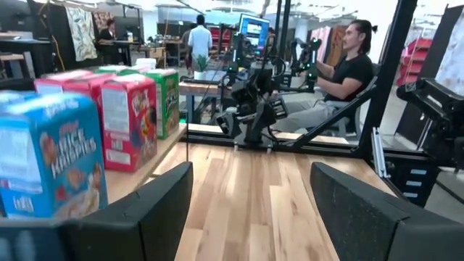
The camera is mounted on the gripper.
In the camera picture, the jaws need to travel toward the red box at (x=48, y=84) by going up.
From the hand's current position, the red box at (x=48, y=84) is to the left.
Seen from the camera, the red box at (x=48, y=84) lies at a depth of 11.6 in.
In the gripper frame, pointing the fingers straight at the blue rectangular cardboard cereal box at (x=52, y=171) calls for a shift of 5.9 in left and 1.4 in down.
